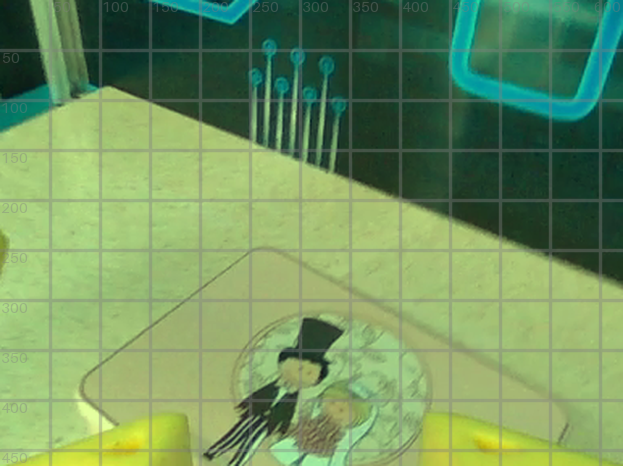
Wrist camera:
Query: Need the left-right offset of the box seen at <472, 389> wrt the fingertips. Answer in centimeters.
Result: right 10.3
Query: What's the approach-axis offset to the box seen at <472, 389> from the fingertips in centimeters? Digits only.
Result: 22.2
